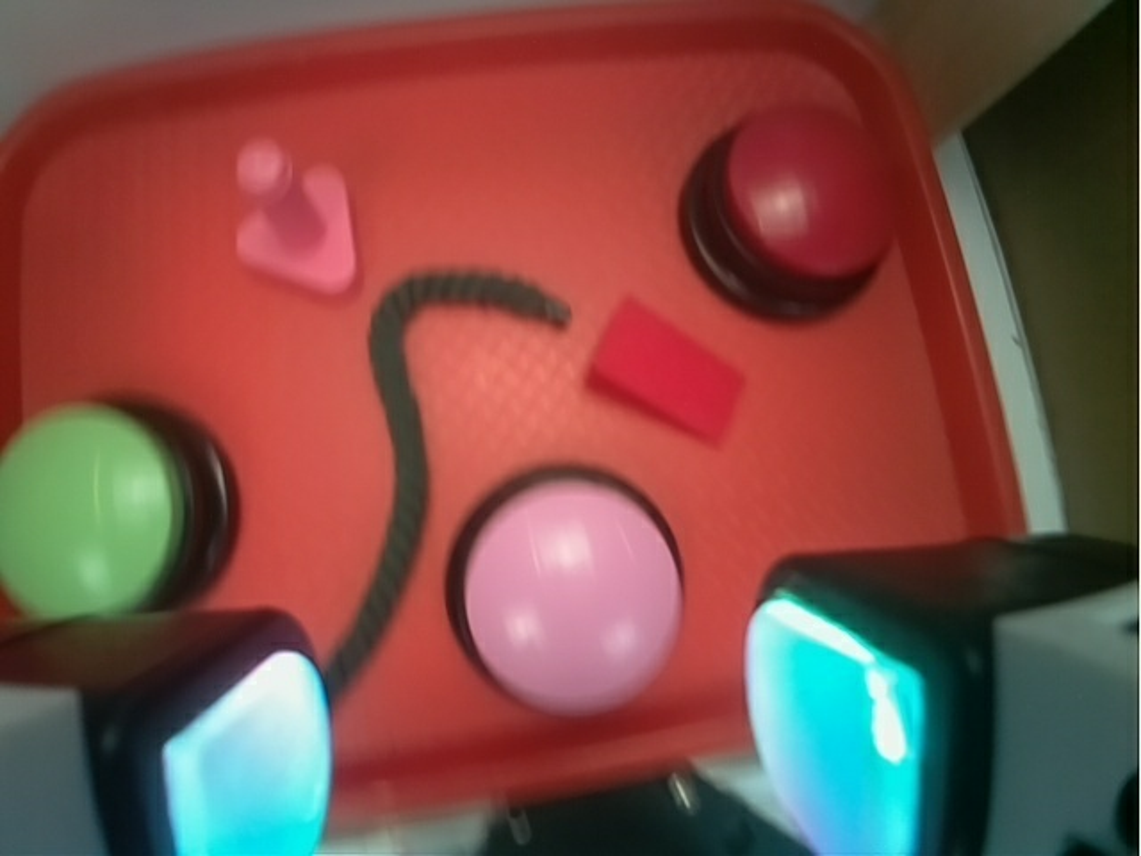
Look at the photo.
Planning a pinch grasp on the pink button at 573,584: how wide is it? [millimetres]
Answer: 71 millimetres
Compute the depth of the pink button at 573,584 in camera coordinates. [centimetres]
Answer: 18.9 centimetres
